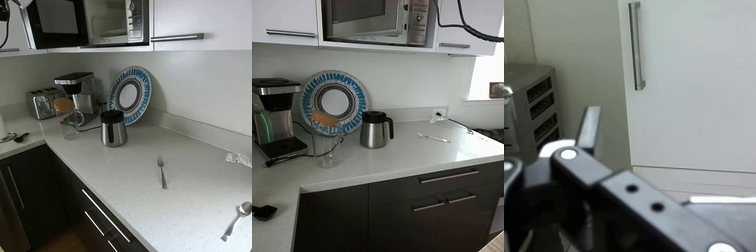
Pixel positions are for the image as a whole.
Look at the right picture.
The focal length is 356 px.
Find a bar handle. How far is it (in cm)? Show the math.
Pixel: (635, 45)
Edges: (633, 1), (640, 90)
Size in pixels = √((640 − 633)² + (90 − 1)²) = 89 px
Actual size ≈ 17.1 cm
Depth = focal length × actual size / size in pixels = 356 × 17.1 / 89 = 68.4 cm
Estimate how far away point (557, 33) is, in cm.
103.9
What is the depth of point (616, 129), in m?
1.080
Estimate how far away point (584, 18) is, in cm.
100.4
